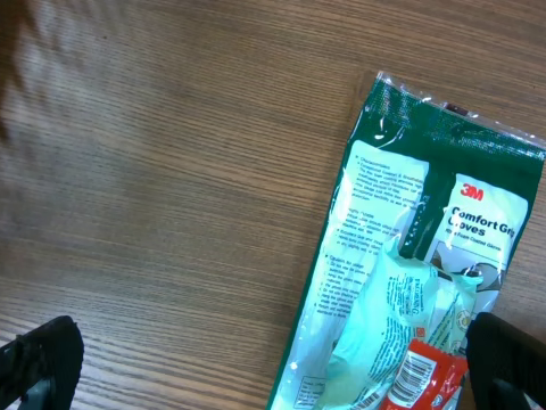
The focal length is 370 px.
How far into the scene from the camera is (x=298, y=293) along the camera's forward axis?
252 mm

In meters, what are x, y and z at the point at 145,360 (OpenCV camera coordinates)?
(-0.087, 0.105, 0.248)

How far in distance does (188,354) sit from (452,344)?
0.167m

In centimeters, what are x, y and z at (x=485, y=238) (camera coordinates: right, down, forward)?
(14.1, 2.2, 24.4)

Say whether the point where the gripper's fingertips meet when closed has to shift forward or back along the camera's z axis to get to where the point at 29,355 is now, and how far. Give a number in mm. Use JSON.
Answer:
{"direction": "back", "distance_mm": 22}

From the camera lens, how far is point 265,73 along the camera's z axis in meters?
0.247

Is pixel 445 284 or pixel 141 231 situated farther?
pixel 141 231

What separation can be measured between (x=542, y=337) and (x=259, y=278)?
210 millimetres

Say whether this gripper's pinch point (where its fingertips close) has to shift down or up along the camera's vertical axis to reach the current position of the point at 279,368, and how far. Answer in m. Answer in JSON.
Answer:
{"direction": "down", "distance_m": 0.078}

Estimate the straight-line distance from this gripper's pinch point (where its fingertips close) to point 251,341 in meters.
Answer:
0.168

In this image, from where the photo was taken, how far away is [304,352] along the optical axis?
23.7 centimetres

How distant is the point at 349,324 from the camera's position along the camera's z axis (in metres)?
0.235

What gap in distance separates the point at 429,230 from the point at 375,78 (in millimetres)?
109

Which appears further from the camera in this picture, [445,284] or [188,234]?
[188,234]

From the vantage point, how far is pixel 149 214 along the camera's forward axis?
0.804 feet

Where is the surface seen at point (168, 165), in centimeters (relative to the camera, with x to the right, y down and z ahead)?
(-6.9, -2.6, 24.5)

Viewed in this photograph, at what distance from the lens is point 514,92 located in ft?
0.841

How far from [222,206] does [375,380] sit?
0.140 metres

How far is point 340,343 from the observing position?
0.232 meters

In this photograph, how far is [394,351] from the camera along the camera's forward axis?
205mm

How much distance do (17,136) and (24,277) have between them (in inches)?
3.65

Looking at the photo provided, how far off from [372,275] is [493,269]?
0.090m

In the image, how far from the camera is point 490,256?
0.803 feet

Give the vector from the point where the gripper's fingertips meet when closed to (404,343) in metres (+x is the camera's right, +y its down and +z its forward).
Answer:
(0.074, 0.043, 0.109)
